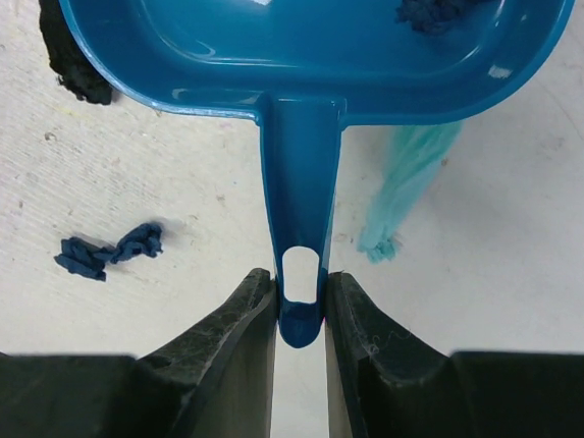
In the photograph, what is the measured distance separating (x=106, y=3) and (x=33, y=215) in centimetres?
19.3

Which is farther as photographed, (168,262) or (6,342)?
(6,342)

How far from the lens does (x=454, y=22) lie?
11.2 centimetres

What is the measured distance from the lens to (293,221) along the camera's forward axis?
0.403 ft

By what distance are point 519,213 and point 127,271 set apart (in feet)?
0.770

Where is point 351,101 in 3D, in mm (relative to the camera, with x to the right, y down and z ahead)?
(15, -30, 113)

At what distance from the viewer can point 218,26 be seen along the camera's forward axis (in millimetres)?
122

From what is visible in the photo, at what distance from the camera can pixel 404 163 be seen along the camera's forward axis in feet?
0.752

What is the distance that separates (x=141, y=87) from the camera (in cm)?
11.3

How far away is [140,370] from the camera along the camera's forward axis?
3.3cm

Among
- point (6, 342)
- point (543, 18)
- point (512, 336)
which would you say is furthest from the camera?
point (6, 342)

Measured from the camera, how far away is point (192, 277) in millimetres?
278

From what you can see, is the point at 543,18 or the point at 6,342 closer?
the point at 543,18

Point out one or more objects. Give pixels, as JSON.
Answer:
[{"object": "dark blue scrap", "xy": [441, 1]}]

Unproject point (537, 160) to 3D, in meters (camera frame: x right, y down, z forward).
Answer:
(0.129, -0.031, 0.227)

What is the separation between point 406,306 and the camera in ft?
0.901

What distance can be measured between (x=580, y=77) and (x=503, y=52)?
13.3cm

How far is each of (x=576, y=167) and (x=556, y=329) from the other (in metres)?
0.111
